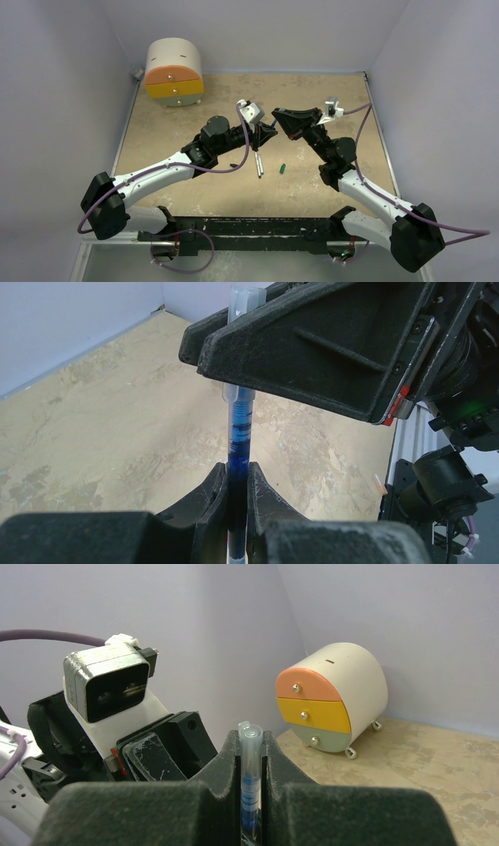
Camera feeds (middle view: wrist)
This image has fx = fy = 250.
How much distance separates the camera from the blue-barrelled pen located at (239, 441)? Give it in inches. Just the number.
4.1
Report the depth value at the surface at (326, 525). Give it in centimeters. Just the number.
3.3
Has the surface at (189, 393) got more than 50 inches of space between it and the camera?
No.
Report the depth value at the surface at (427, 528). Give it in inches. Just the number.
16.5
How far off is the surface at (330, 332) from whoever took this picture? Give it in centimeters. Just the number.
10.0
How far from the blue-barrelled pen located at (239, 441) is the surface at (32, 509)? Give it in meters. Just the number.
0.424
